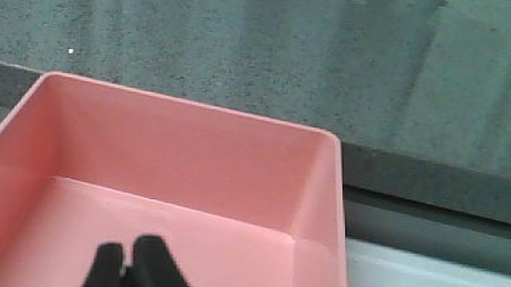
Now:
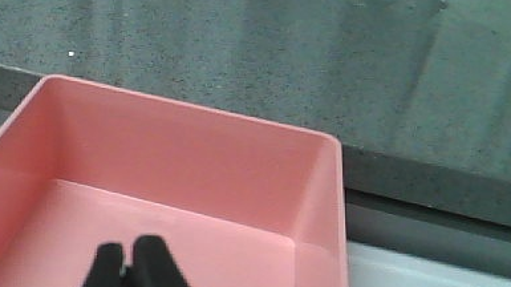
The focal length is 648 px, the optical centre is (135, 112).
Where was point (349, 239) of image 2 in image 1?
[348, 236]
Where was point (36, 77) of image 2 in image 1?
[36, 74]
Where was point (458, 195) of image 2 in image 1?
[457, 193]
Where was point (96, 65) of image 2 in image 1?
[95, 62]
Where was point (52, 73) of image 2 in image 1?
[52, 70]
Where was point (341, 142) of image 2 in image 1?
[340, 139]
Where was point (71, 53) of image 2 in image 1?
[70, 50]
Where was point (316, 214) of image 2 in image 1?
[315, 211]
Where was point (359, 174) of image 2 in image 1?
[357, 171]
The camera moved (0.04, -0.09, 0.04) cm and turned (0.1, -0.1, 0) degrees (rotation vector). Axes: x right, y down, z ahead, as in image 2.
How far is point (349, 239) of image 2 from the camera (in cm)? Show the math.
Match in image 1: (348, 236)
Lens distortion: small
With the camera's turn undone = (348, 236) rotated by (-0.1, 0.1, 0) degrees = (349, 237)
Parallax in y = 237 - 239 = -2 px, too small to triangulate
Depth by eye ≈ 54.5 cm
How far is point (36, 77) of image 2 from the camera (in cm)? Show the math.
Match in image 1: (36, 74)
Lens distortion: small
With the camera's turn undone = (36, 74) rotated by (-0.1, 0.1, 0) degrees = (37, 75)
Parallax in y = 75 - 77 = -2 px, too small to triangulate
Depth by eye ≈ 53.9 cm
